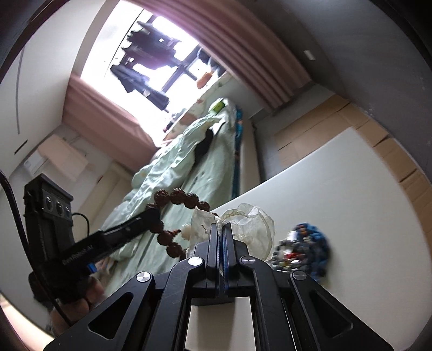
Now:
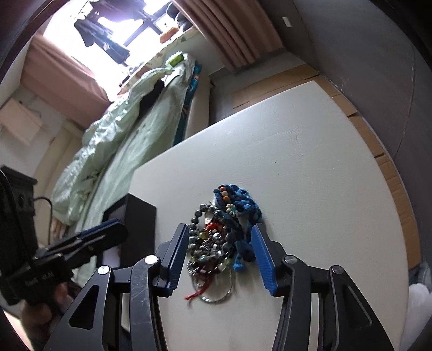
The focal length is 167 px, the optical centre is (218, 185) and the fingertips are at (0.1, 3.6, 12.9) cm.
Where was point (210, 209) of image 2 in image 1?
[288, 243]
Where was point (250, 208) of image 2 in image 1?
[319, 237]
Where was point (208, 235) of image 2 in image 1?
[287, 262]
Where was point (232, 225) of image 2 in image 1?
[308, 252]
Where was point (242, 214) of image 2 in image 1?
[315, 243]
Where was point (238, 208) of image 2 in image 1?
[312, 239]
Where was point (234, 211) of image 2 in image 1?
[310, 241]
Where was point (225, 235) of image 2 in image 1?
[303, 260]
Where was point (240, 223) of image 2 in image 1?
[313, 249]
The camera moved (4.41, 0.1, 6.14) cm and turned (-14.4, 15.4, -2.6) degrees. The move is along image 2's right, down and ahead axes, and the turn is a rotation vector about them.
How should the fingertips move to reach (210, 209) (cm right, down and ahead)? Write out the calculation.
Same point in image 1: (288, 243)
Lens distortion: too large to triangulate
Estimated depth ≈ 18.2 cm
Right of the camera = (x - centre x) · depth / focal length = (210 - 218) · 18.2 / 167 = -0.9 cm
Down from the camera = (y - centre y) · depth / focal length = (209 - 185) · 18.2 / 167 = 2.6 cm
Offset = (right, down, depth) - fingertips = (-0.9, 2.6, 18.2) - (0.1, 3.6, 12.9) = (-1.0, -1.0, 5.3) cm
Between the fingers? no
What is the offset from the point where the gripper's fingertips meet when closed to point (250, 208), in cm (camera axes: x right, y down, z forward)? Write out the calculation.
Same point in image 1: (319, 237)
Lens distortion: too large to triangulate
Estimated depth ≈ 15.2 cm
Right of the camera = (x - centre x) · depth / focal length = (250 - 218) · 15.2 / 167 = 2.9 cm
Down from the camera = (y - centre y) · depth / focal length = (208 - 185) · 15.2 / 167 = 2.1 cm
Offset = (right, down, depth) - fingertips = (2.9, 2.1, 15.2) - (0.1, 3.6, 12.9) = (2.8, -1.5, 2.3) cm
Between the fingers? no
